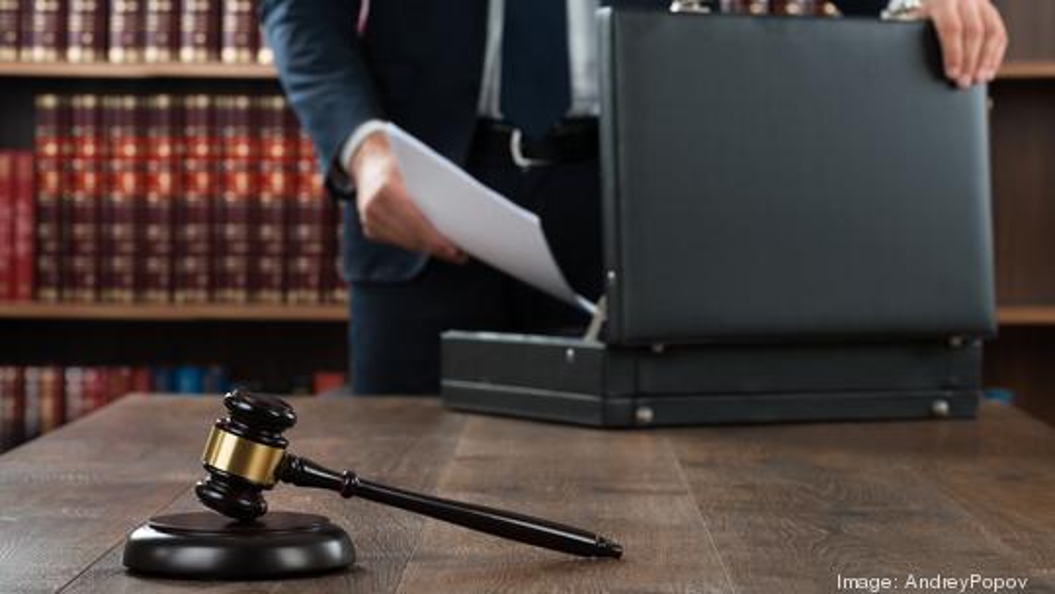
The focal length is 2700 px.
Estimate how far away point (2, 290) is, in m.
4.01
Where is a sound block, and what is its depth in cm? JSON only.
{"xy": [237, 548], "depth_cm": 147.5}
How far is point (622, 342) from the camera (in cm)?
207.9
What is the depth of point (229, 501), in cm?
149.9
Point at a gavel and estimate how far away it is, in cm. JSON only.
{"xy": [270, 462], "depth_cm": 150.4}
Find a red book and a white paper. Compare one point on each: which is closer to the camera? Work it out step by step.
Red book: pixel (49, 192), depth ≈ 403.9 cm
White paper: pixel (479, 217), depth ≈ 219.6 cm
Depths: 219.6 < 403.9
Closer to the camera: white paper
